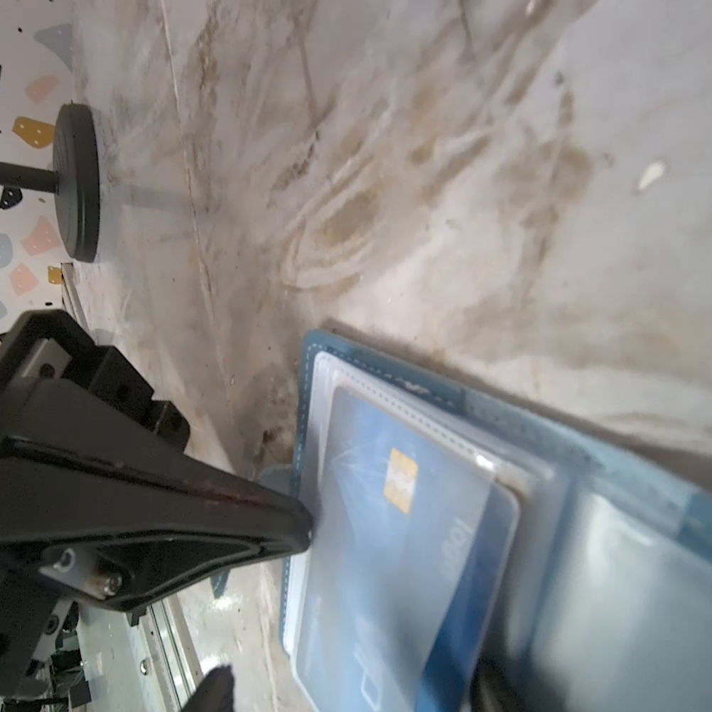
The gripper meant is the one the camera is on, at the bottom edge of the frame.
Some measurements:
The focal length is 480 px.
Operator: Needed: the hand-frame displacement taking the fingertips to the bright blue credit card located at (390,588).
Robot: I can touch the bright blue credit card located at (390,588) with my fingertips by moving 0.007 m to the right, 0.009 m up and 0.017 m forward.
